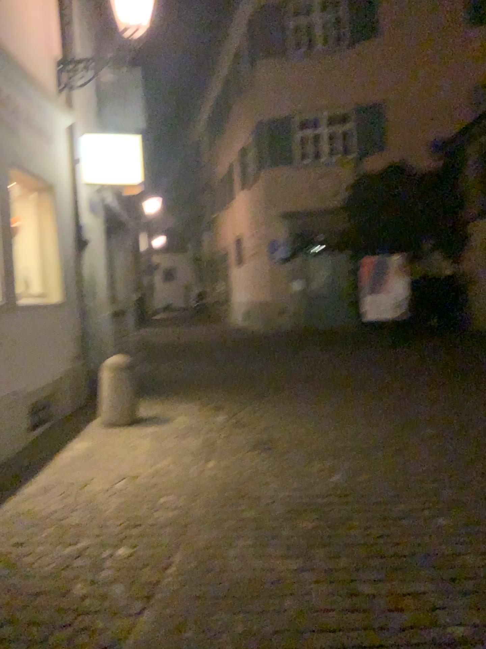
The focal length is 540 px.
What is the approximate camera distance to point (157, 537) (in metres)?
3.09

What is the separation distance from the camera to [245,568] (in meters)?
2.75

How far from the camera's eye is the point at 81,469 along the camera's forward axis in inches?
169

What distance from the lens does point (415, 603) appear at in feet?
8.01

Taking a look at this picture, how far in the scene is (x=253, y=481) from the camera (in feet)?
13.0

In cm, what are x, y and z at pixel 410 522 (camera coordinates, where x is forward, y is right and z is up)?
(327, 102, -124)

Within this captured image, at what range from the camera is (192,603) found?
96.6 inches

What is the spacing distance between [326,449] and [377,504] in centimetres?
120

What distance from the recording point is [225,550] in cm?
294

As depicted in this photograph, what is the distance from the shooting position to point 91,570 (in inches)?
108

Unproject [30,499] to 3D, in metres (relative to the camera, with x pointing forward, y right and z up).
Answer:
(3.69, -1.45, -1.24)

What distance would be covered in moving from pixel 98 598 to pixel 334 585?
111 cm

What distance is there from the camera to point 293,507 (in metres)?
3.49

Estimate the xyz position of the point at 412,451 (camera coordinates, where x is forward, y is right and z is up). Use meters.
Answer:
(4.64, 1.47, -1.15)
